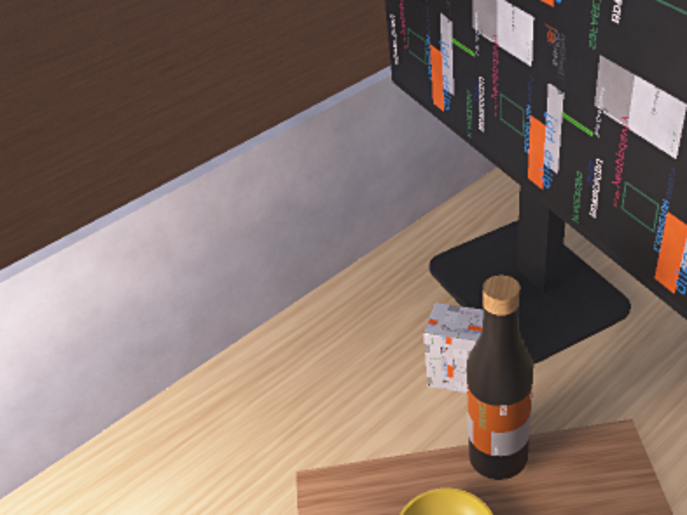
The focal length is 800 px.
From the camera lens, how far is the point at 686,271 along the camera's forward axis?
680mm

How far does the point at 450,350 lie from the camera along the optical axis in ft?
2.70

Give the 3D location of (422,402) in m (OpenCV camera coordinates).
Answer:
(0.085, 0.158, 0.858)

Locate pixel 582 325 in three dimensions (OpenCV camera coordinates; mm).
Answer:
(276, 78, 901)

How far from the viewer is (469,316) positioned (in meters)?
0.83

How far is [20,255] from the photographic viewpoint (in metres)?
2.27

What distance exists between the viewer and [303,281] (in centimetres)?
118.0

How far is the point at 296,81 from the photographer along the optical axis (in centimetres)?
287.3

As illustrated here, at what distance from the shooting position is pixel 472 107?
92.4 cm

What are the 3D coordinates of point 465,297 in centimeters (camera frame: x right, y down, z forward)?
(14.8, 4.9, 96.1)

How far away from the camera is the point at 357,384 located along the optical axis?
890 millimetres

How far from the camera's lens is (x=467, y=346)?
2.660ft
